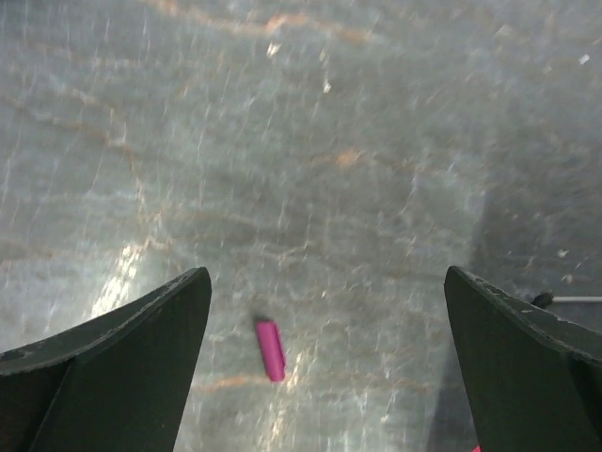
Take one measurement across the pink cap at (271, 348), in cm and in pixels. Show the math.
Actual size ≈ 4.4 cm
Edges: (264, 318), (279, 381)
Size in pixels = √((279 − 264)² + (381 − 318)²) = 65 px
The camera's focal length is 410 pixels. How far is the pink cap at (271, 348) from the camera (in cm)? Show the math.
Distance from the camera = focal length × actual size / size in pixels = 410 × 4.4 / 65 = 27.8 cm
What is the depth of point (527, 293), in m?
0.365
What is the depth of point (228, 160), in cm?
28.3
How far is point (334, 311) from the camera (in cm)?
30.1
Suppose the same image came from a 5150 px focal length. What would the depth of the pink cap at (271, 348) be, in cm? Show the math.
Distance from the camera = focal length × actual size / size in pixels = 5150 × 4.4 / 65 = 348.6 cm
